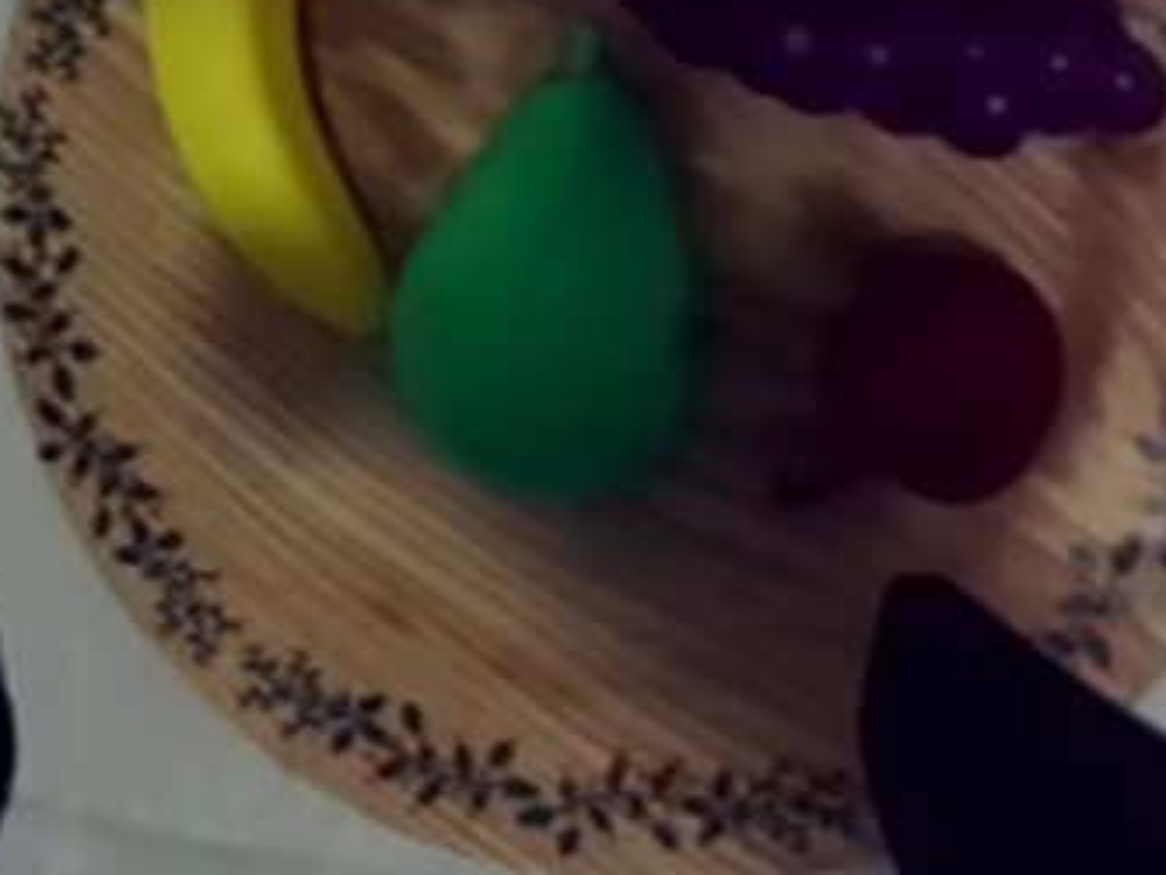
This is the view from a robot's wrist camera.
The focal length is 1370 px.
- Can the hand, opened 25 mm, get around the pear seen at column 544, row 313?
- nope
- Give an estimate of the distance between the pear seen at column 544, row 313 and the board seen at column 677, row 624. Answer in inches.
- 3.5 in
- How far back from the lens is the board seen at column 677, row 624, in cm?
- 29.0 cm
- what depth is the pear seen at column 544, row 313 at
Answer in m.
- 0.240 m
